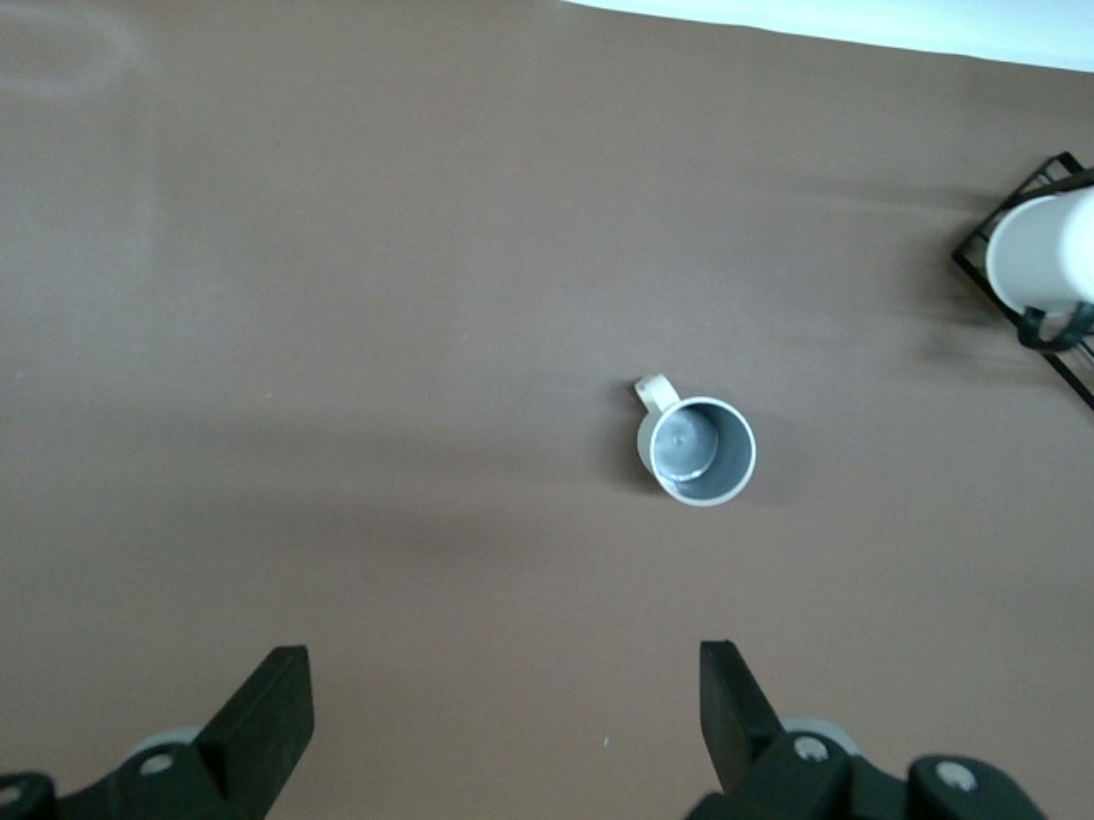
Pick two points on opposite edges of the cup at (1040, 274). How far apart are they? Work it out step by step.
Actual span: about 11.4 cm
Edge pixels: (1040, 199), (1040, 349)
Apparent span = 349 - 199 = 150 px
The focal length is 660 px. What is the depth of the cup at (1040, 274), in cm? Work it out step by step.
Distance from the camera = focal length * actual span / apparent span = 660 * 11.4 / 150 = 50.2 cm
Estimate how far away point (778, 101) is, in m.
0.581
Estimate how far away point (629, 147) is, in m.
0.583
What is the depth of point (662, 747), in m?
0.616
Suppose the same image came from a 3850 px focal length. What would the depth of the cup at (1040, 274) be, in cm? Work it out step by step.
Distance from the camera = focal length * actual span / apparent span = 3850 * 11.4 / 150 = 292.6 cm
